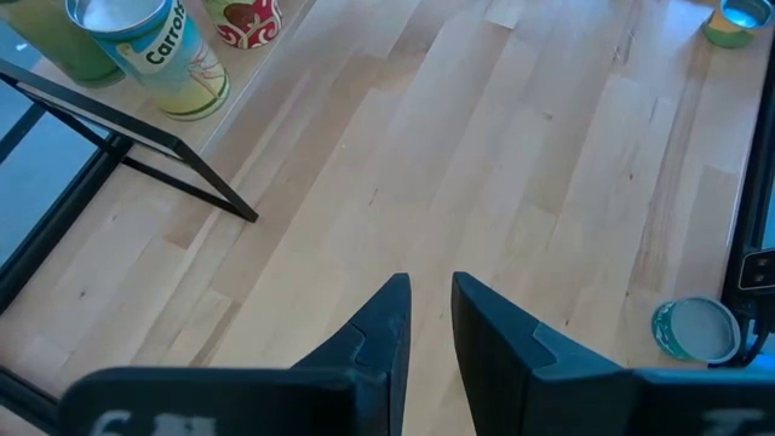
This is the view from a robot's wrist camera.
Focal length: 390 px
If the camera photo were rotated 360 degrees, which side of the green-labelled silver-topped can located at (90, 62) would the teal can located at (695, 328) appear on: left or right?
Right.
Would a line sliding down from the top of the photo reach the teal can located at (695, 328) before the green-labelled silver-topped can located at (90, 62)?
No.
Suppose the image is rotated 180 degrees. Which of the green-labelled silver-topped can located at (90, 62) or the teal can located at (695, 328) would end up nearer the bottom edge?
The green-labelled silver-topped can.
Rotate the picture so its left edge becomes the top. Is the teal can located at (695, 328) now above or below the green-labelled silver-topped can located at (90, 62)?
Below.
